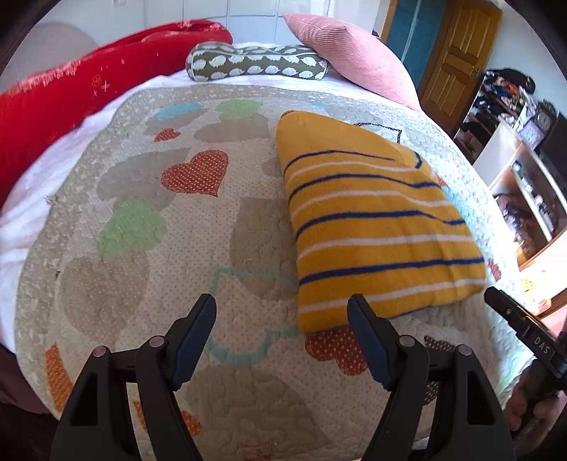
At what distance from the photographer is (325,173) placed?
19.3 centimetres

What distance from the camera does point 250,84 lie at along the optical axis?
1.464 ft

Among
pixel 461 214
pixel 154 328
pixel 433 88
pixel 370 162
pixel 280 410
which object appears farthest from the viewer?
pixel 433 88

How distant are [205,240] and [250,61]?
0.531 meters

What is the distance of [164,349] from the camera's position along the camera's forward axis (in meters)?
0.066

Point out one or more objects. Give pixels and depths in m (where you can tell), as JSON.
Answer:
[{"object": "green patterned bolster", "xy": [254, 66], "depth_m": 0.452}, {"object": "quilted bedspread", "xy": [149, 270], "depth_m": 0.185}, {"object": "wooden door", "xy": [450, 60]}, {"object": "red blanket", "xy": [81, 88]}]

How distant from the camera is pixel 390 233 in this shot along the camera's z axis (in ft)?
0.526

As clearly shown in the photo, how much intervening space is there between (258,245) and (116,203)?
20.3 centimetres

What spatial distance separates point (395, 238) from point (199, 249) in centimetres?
17.8

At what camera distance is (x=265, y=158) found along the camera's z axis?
0.285 meters

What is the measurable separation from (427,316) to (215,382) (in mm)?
213

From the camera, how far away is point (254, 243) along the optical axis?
0.699 feet

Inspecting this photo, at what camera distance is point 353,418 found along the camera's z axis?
12.7cm

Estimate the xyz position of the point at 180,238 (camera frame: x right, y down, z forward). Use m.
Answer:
(-0.104, 0.000, 0.208)

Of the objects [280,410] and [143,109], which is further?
[143,109]

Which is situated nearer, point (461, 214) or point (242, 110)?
point (461, 214)

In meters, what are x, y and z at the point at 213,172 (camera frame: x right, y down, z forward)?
(-0.089, -0.086, 0.264)

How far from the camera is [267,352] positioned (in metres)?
0.156
